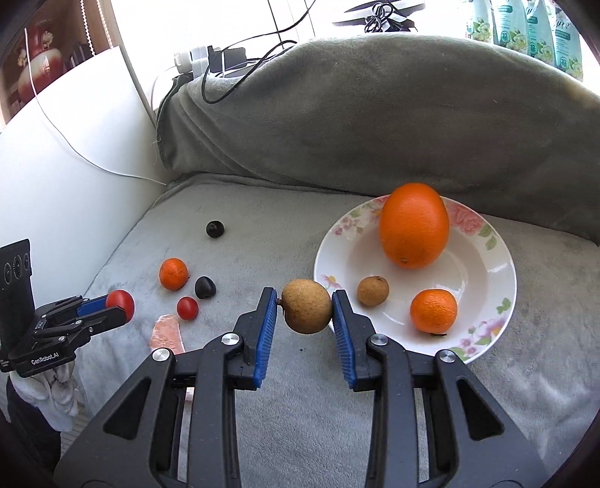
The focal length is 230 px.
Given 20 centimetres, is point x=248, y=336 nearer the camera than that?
Yes
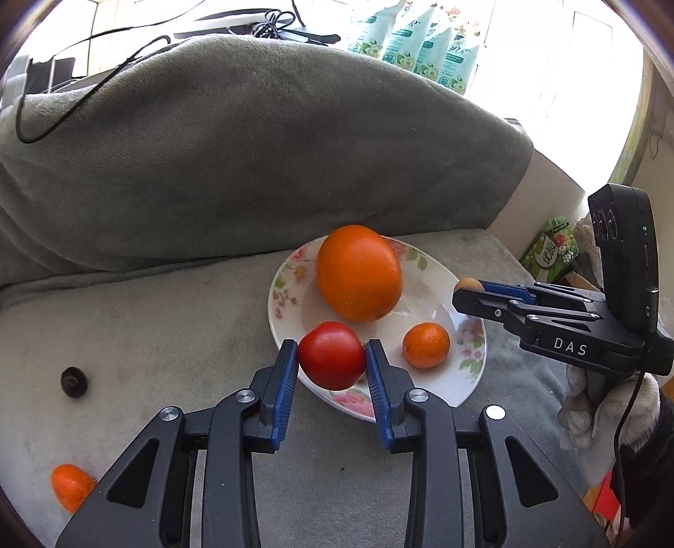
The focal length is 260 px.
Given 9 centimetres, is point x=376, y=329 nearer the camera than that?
No
